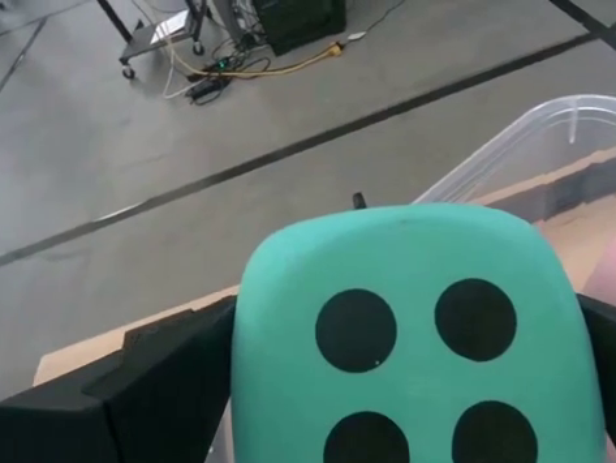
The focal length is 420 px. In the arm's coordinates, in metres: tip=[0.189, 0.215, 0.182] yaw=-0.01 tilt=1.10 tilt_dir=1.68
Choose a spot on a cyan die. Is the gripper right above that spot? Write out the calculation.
Cyan die: at (413, 341)
Where the gripper would land: (408, 312)
Error right in the image ≈ 0.003 m
Error up in the image ≈ -0.017 m
Image right, in the arm's axes = (cos(yaw), sin(yaw)) = (cos(-0.01), sin(-0.01)) = (1.000, -0.010)
Image up, in the arm's axes = (-sin(yaw), cos(yaw)) = (0.010, 1.000)
Move = error right × image right + error up × image up = 0.003 × (1.000, -0.010) + (-0.017) × (0.010, 1.000) = (0.003, -0.017) m
New position = tip + move = (0.189, 0.215) + (0.003, -0.017) = (0.192, 0.198) m
Length of the move = √(0.003² + (-0.017)²) = 0.017 m
Lined up (within 0.02 m)? 0.017 < 0.02, so yes
